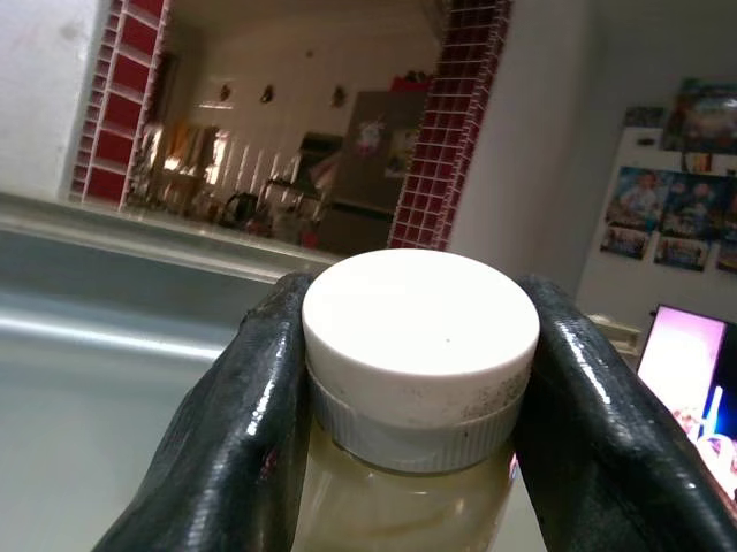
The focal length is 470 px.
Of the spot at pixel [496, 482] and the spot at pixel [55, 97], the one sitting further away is the spot at pixel [55, 97].
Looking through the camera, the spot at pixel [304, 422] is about 6.9 centimetres away.
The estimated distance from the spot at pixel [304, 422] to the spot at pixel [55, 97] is 75.2 centimetres.
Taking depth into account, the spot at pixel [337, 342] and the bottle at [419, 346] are 1.1 centimetres apart.
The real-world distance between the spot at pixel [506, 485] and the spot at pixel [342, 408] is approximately 3.5 centimetres.
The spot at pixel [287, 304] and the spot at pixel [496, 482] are 4.5 centimetres apart.
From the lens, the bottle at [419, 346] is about 6.4 centimetres away.
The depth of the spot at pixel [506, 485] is 7.9 centimetres.
